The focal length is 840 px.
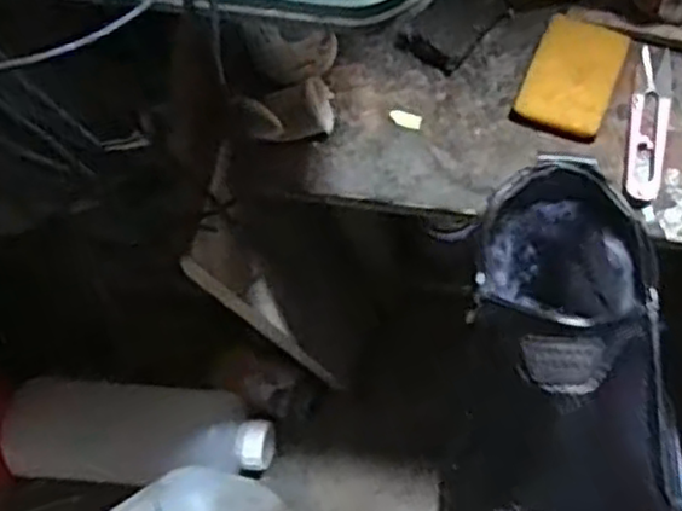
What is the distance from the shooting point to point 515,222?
14.58 inches

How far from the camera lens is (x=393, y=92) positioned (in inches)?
19.55

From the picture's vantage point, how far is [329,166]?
0.487 m

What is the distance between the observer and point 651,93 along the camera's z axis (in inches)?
18.50

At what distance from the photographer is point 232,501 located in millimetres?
569

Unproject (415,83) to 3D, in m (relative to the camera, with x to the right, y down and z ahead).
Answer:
(0.046, -0.100, 0.496)

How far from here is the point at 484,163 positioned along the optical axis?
0.475m

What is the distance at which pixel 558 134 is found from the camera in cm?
47.1

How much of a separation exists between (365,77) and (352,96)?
0.046 feet

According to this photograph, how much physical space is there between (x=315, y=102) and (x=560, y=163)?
16.6cm

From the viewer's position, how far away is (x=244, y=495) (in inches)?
23.96

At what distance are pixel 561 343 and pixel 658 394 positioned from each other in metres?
0.056

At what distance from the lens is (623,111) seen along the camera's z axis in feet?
1.539

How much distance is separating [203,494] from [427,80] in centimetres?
29.1

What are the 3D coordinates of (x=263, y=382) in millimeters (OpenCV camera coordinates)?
(-64, 116, 797)

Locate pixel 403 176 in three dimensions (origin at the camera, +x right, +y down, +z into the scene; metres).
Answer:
(0.038, -0.044, 0.480)
